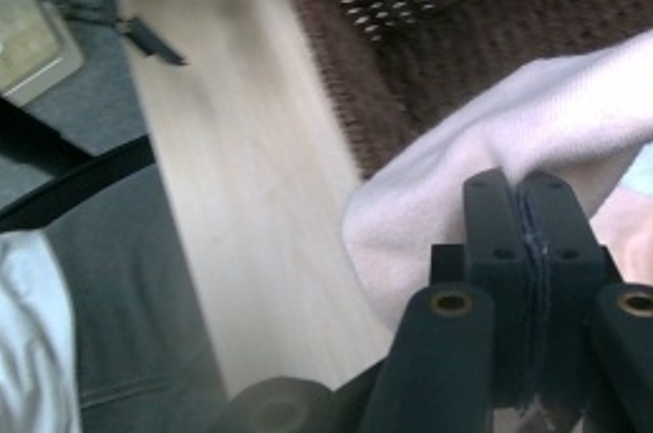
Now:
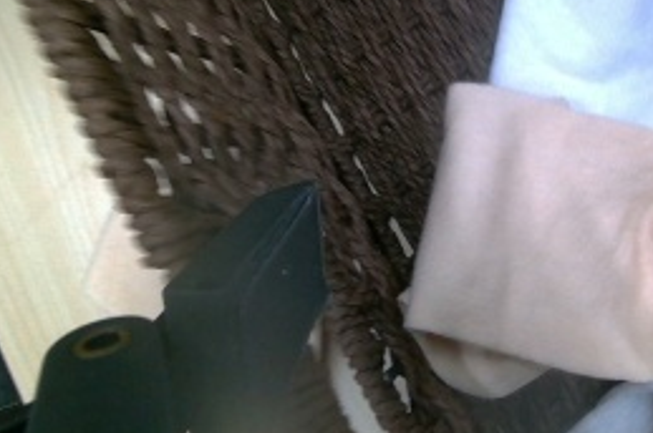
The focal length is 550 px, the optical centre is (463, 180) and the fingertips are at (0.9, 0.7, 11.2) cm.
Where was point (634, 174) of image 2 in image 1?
[619, 216]
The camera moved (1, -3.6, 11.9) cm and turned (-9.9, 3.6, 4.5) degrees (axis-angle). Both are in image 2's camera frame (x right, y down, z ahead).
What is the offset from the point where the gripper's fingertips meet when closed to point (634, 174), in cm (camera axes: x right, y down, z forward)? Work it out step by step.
Same point in image 1: (619, 216)
Lens distortion: small
Without the rotation = (619, 216) rotated by (9.9, -3.6, -4.5) degrees = (582, 110)
Parallax in y = 110 - 174 = -64 px
Pixels from centre = 110 - 180 = -70 px
Depth = (focal length * move down - pixels from centre * move ahead) / parallax = (550 * (-3.6) - (-70) * 11.9) / (-64) = (-1980 - (-833)) / (-64) = -1147 / (-64) = 17.9 cm
Right of the camera = (x - centre x) * depth / focal length = (634 - 463) * 17.9 / 550 = 5.6 cm
Down from the camera = (y - centre y) * depth / focal length = (174 - 180) * 17.9 / 550 = -0.2 cm
From the fingertips = (right, down, depth) - fingertips = (5.6, -0.2, 17.9) - (0.9, 0.7, 11.2) = (4.7, -0.9, 6.7) cm
If I closed now, would that point be between the fingertips? no
